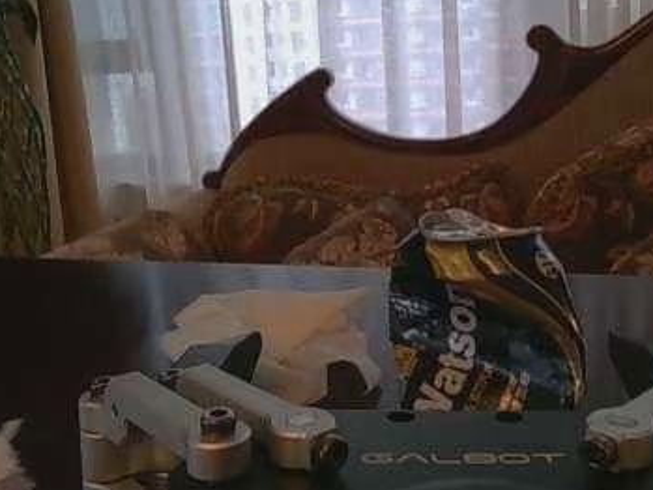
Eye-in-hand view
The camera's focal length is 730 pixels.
From the lens, pixel (x=17, y=92) is about 2.05m away.
The camera is separated from pixel (x=554, y=135) by 1.64m.
The direct distance between pixel (x=554, y=135) and pixel (x=485, y=88) works out to 0.67m.
The Euclidean distance from pixel (x=17, y=92) to pixel (x=311, y=107) measures 0.83m.
From the lens, pixel (x=274, y=75) is about 2.48m away.
